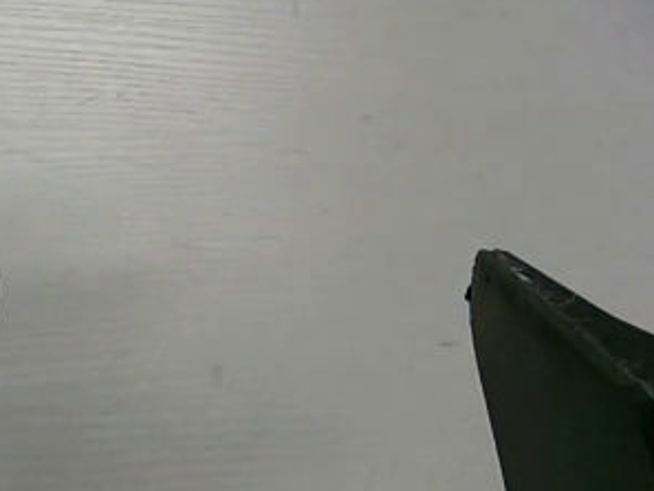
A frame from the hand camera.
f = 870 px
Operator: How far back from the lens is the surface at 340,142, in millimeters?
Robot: Approximately 359 mm.
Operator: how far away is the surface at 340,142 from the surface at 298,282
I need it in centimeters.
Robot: About 6.1 cm apart.
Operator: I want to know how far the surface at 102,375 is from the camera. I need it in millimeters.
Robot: It's about 323 mm away.
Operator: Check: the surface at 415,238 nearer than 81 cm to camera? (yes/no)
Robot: yes
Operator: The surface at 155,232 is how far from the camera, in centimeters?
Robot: The camera is 33.0 cm from the surface at 155,232.
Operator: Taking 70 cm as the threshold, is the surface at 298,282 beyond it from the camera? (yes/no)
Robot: no
